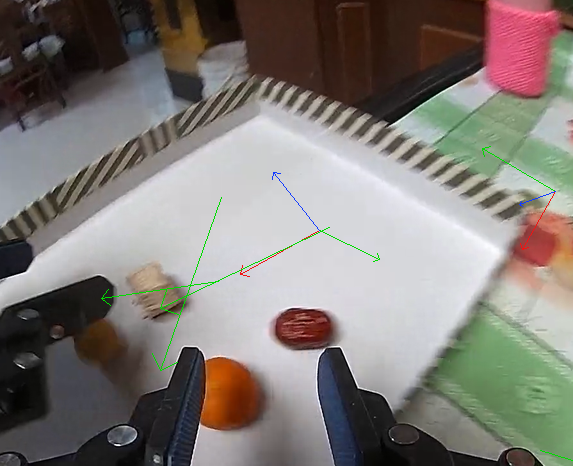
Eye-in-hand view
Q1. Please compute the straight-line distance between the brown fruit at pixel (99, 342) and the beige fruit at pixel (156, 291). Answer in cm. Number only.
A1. 3.9

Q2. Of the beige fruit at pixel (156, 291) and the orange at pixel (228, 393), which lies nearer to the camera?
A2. orange

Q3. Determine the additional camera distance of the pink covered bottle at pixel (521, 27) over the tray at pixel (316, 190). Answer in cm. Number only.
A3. 5.9

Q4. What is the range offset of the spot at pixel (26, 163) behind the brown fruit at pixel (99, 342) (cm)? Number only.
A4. 186.7

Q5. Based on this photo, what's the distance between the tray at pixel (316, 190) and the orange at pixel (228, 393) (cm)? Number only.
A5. 15.0

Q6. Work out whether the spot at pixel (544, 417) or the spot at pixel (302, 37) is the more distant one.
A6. spot at pixel (302, 37)

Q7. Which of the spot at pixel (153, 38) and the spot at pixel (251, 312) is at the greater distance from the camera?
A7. spot at pixel (153, 38)

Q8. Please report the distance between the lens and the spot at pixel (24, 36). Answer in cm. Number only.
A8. 222.5

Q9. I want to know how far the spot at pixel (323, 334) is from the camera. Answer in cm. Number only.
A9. 17.4

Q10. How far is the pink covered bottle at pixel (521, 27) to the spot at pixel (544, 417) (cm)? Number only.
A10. 36.5

